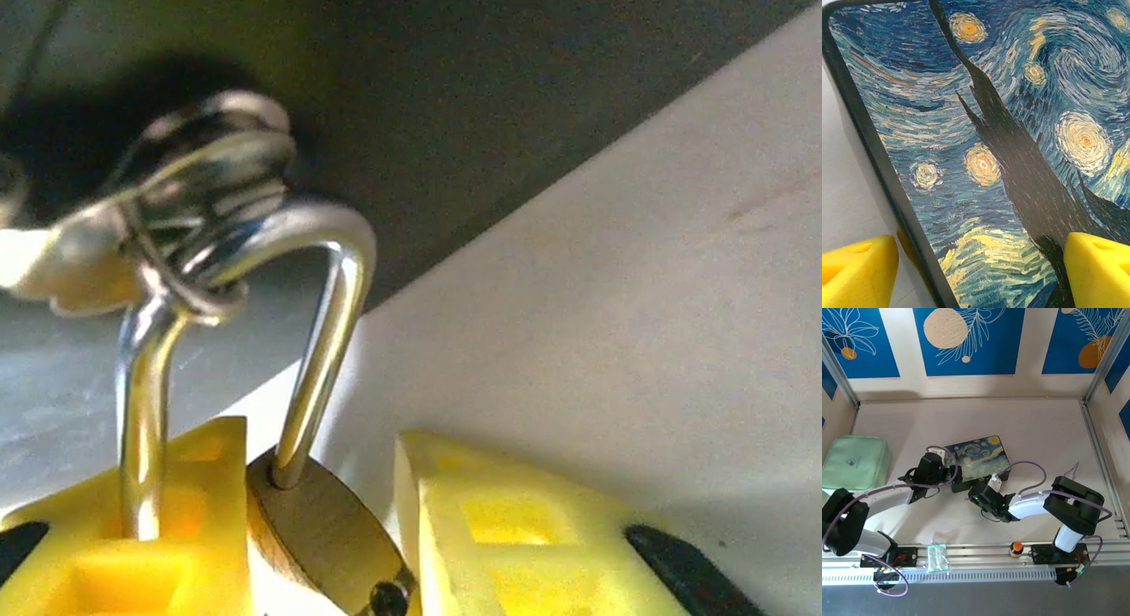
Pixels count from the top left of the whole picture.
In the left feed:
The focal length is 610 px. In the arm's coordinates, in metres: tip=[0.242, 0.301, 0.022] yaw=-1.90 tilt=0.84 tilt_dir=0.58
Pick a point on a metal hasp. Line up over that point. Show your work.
Metal hasp: at (22, 265)
Spot straight below the gripper: (381, 444)
Error right in the image ≈ 0.001 m
Error up in the image ≈ 0.031 m
Image right, in the arm's axes = (cos(yaw), sin(yaw)) = (cos(-1.90), sin(-1.90)) = (-0.323, -0.946)
Image up, in the arm's axes = (-sin(yaw), cos(yaw)) = (0.946, -0.323)
Move = error right × image right + error up × image up = 0.001 × (-0.323, -0.946) + 0.031 × (0.946, -0.323) = (0.029, -0.011) m
New position = tip + move = (0.242, 0.301) + (0.029, -0.011) = (0.271, 0.290) m
Distance to move = √(0.029² + (-0.011)²) = 0.031 m
Lined up to begin with (within 0.02 m)? 0.031 ≥ 0.02, so no
